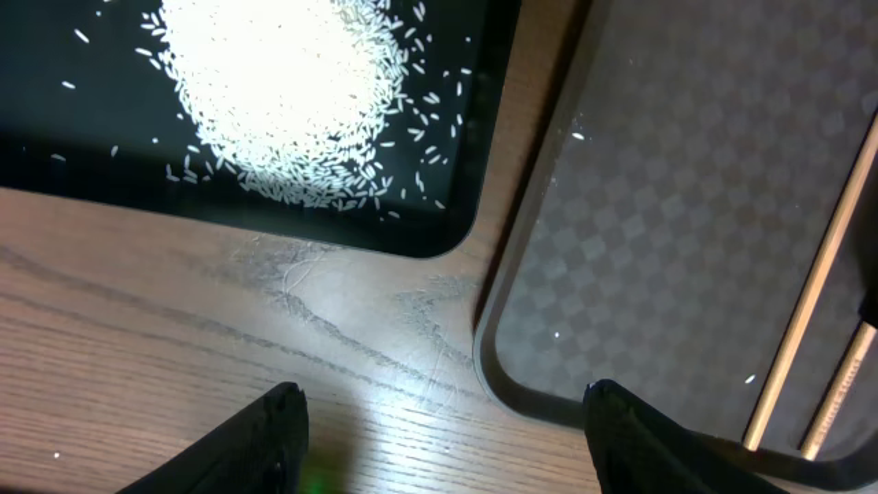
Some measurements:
the black tray at pixel column 120, row 109 depth along approach from the jaw tips (inches) ... 6.1
lateral correction for the black tray at pixel column 120, row 109 ... left
wrist-cam vertical offset from the tool axis to the black tray at pixel column 120, row 109 (inches; use signs: + is up) ... +1.5
